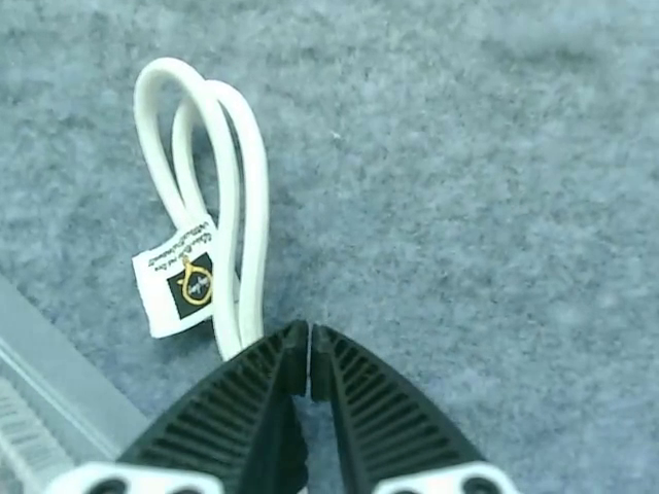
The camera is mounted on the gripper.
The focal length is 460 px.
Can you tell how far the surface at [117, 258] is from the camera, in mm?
Around 140mm.
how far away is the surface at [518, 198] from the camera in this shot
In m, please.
Around 0.137m.
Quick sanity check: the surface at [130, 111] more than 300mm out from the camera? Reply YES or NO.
NO.
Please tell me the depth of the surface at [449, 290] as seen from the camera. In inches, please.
Around 5.3in.
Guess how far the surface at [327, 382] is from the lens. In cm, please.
Around 11.2cm.
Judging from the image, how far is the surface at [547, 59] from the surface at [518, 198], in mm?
Around 45mm.
